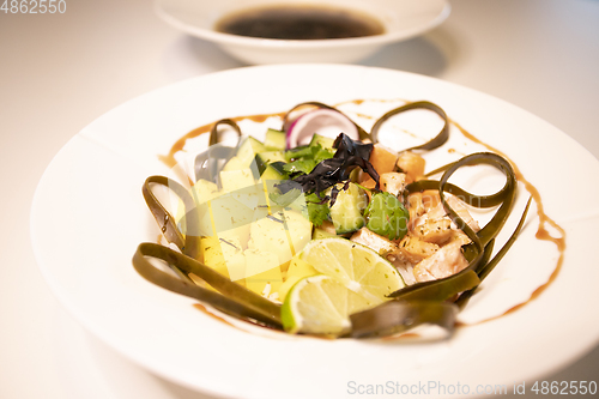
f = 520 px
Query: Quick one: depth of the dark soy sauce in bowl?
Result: Maybe 44.4 cm.
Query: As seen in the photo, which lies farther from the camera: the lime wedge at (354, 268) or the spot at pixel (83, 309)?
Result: The more distant is the lime wedge at (354, 268).
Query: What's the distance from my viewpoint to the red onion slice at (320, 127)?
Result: Looks like 32.0 cm.
